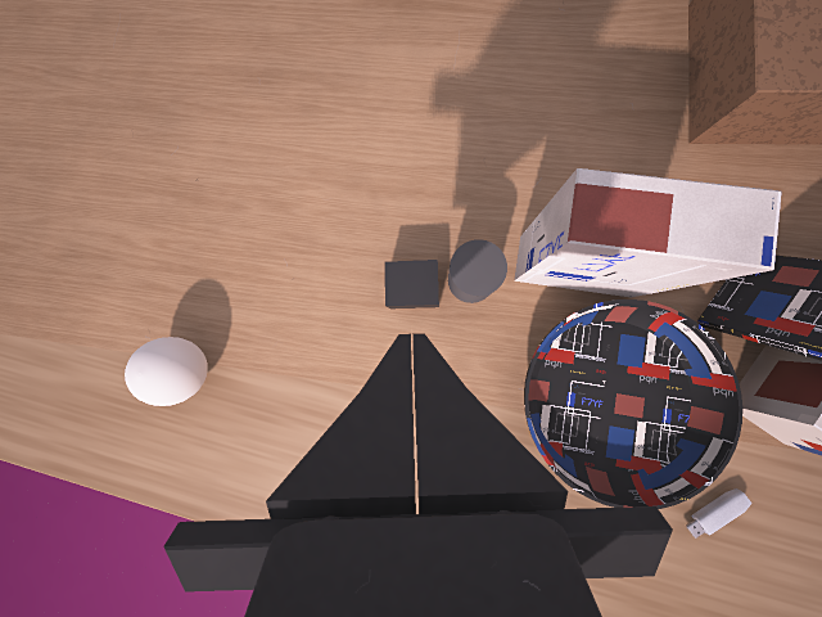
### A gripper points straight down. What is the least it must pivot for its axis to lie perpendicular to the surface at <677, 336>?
59 degrees

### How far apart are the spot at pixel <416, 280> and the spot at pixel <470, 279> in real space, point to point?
3.7 centimetres

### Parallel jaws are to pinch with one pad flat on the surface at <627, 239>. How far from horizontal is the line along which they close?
90 degrees

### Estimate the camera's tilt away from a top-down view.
6 degrees

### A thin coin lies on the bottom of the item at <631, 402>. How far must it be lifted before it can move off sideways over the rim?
2.1 centimetres

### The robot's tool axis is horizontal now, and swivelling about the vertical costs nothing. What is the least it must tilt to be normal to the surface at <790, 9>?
90 degrees

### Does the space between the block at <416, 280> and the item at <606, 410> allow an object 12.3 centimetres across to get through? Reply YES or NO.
NO

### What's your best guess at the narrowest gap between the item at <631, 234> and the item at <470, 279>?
1.2 centimetres

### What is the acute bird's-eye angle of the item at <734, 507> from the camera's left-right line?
35 degrees

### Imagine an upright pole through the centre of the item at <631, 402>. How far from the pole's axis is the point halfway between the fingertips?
12.1 centimetres

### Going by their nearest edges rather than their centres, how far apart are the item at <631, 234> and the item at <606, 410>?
0.5 centimetres

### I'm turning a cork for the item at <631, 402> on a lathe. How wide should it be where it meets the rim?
11.1 centimetres

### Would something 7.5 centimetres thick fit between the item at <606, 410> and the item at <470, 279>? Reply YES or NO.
NO

